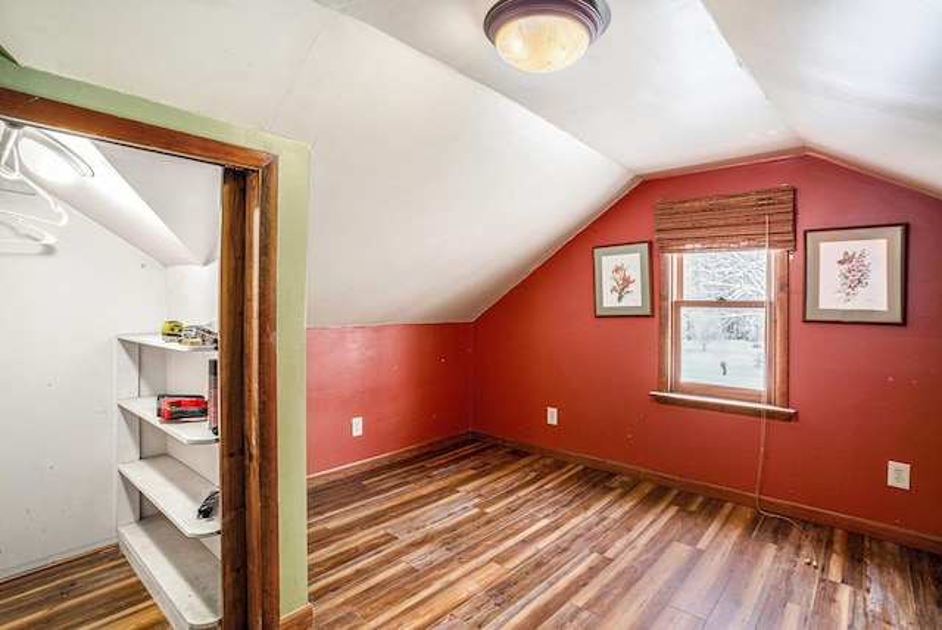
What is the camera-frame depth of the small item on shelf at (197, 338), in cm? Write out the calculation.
Opposite edges: (181, 334), (218, 338)
Actual size across the line of sight ~ 15.8 cm
Apparent size = sqrt((218 - 181)**2 + (338 - 334)**2) = 37 px
Focal length ~ 490 px
Depth = focal length * actual size / apparent size = 490 * 15.8 / 37 = 209.2 cm
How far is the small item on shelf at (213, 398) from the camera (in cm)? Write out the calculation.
Opposite edges: (213, 358), (212, 435)
Actual size across the line of sight ~ 31.0 cm
Apparent size = sqrt((213 - 212)**2 + (435 - 358)**2) = 77 px
Depth = focal length * actual size / apparent size = 490 * 31.0 / 77 = 197.3 cm
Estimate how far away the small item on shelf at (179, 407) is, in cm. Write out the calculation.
Opposite edges: (156, 407), (208, 407)
Actual size across the line of sight ~ 22.8 cm
Apparent size = 208 - 156 = 52 px
Depth = focal length * actual size / apparent size = 490 * 22.8 / 52 = 214.8 cm
